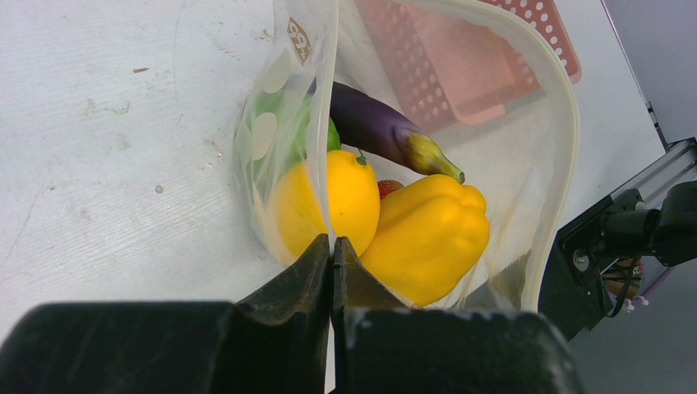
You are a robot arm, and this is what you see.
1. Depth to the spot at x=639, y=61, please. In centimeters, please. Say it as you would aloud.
sixty-four centimetres
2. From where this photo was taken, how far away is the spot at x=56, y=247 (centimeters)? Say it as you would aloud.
twenty-eight centimetres
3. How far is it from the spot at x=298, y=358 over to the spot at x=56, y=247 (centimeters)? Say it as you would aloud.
thirty-one centimetres
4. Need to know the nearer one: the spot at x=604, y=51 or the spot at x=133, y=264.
the spot at x=133, y=264
